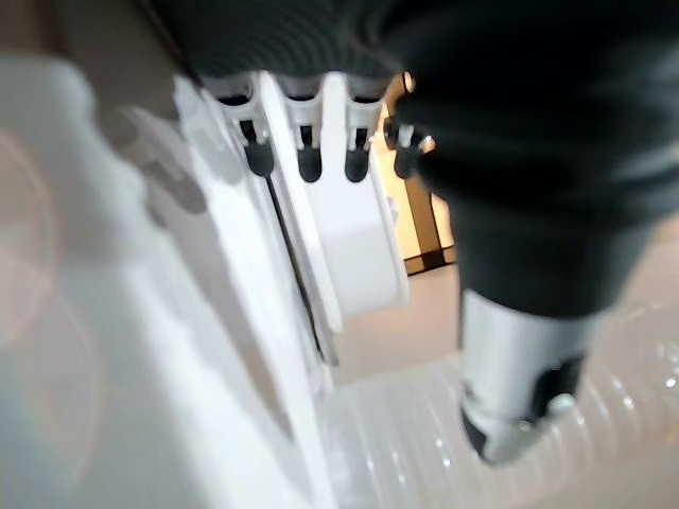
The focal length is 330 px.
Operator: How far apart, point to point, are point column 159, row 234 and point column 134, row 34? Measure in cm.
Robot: 6.3 centimeters
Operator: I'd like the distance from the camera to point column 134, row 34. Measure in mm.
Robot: 100 millimeters
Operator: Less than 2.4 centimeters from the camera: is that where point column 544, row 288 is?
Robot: no
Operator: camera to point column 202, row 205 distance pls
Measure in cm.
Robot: 12.1 centimeters
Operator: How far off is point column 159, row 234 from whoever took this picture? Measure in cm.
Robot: 9.3 centimeters
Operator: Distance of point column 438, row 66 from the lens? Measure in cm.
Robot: 6.1 centimeters
